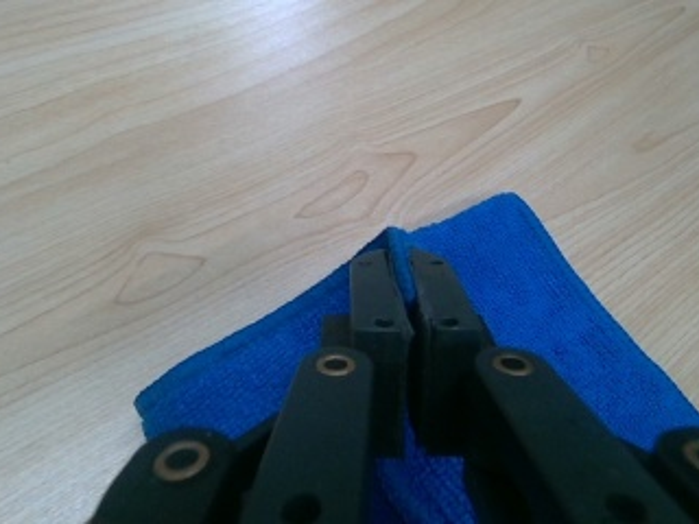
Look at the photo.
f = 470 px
Question: The blue cloth located at (540, 295) further away than pixel (136, 284)? Answer yes or no.
Answer: Yes

Question: Would pixel (267, 217) be farther from the viewpoint than pixel (33, 466)? Answer yes or no.
Answer: Yes

Question: Please verify whether the lens is less than 0.2 m from pixel (112, 367). Answer yes or no.
Answer: Yes

Question: depth of pixel (234, 123) relative to pixel (348, 394), how much more
Tell me briefly.
Answer: Relative to the camera, pixel (234, 123) is deeper than pixel (348, 394) by 0.127 m.

